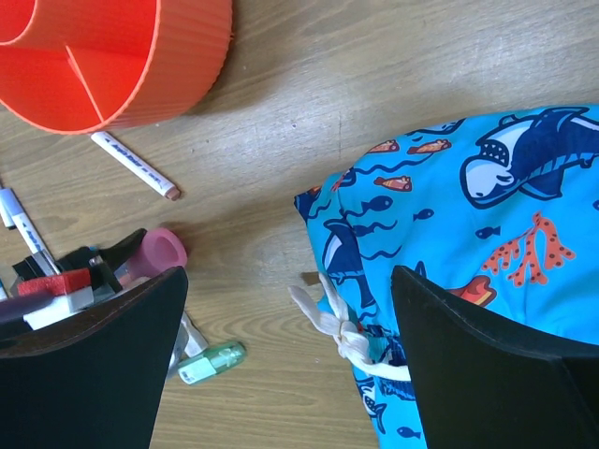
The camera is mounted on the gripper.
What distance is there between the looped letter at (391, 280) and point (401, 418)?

I can't spot any looped letter.

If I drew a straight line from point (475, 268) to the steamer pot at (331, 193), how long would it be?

I can't spot any steamer pot.

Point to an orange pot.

(140, 84)

